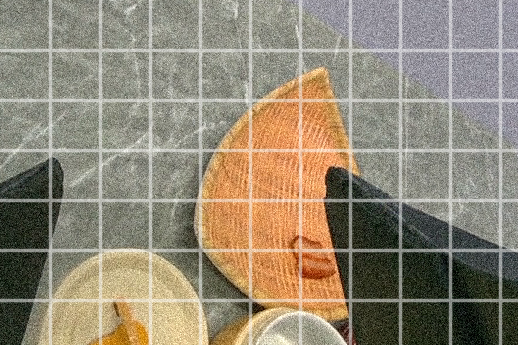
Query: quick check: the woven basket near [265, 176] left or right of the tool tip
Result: right
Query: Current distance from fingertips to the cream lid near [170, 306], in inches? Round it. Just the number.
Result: 8
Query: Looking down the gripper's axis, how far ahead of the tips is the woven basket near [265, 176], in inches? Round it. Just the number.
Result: 6
